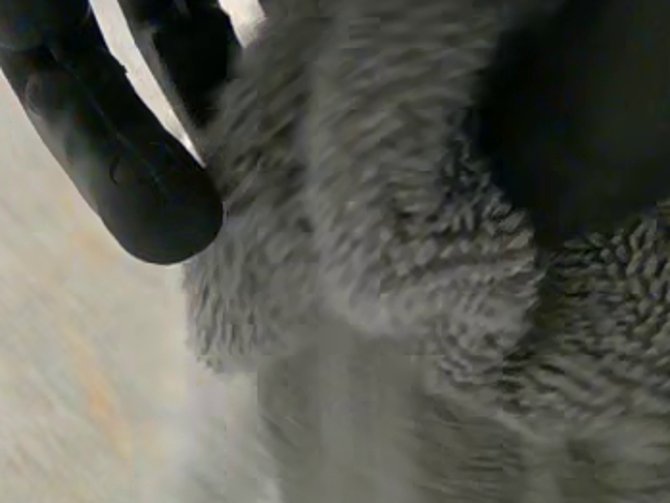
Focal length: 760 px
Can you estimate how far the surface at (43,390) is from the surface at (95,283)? about 9.4 cm
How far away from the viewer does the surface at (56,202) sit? about 66.4 cm
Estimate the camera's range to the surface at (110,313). about 61.9 cm
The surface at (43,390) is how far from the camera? about 60.4 cm
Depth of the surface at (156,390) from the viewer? about 58.8 cm
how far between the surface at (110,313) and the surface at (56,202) about 11.8 cm
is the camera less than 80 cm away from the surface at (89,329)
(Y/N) Y
